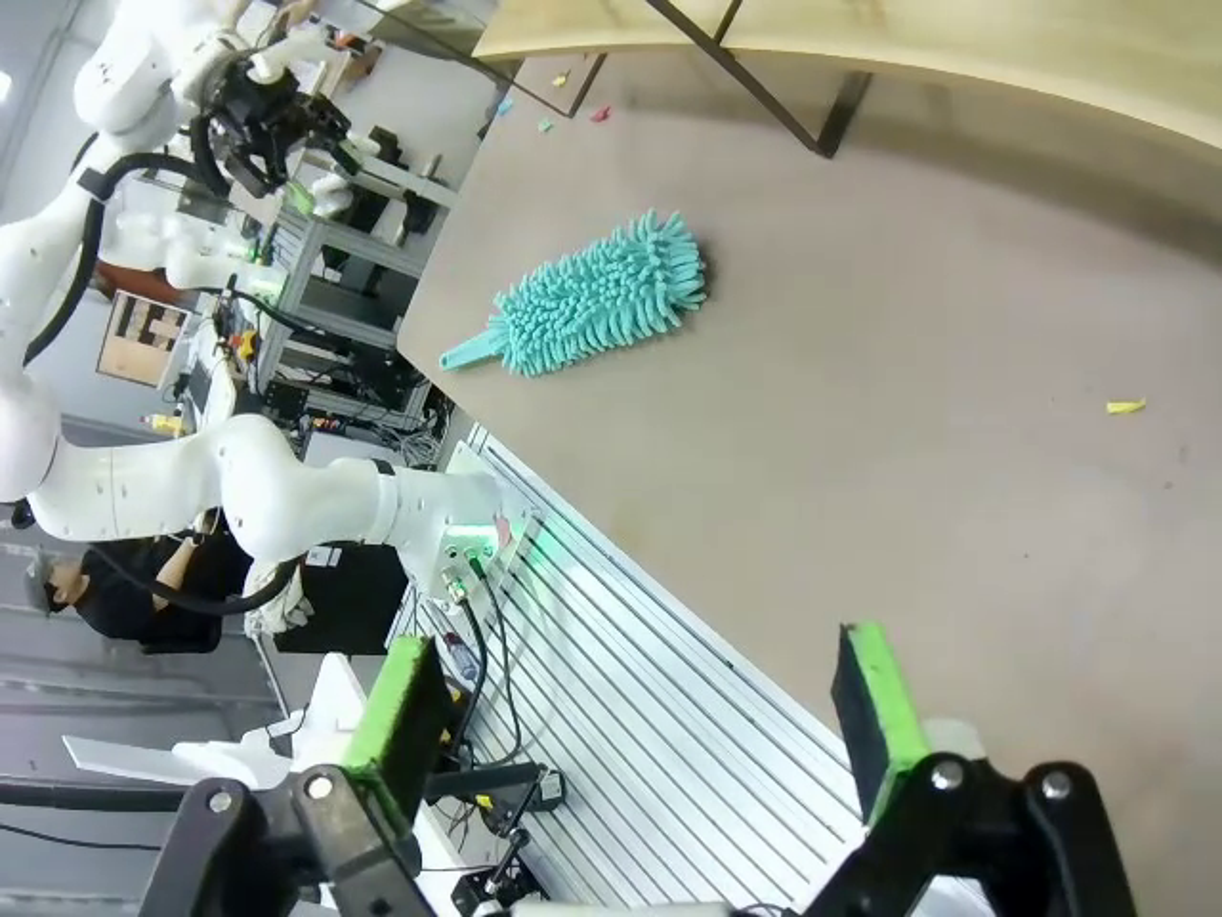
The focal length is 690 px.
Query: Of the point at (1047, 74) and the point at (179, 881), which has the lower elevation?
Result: The point at (1047, 74)
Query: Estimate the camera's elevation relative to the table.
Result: About 0.461 metres
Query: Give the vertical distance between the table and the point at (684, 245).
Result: About 0.021 metres
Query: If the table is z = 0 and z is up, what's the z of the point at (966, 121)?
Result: About 0.000 metres
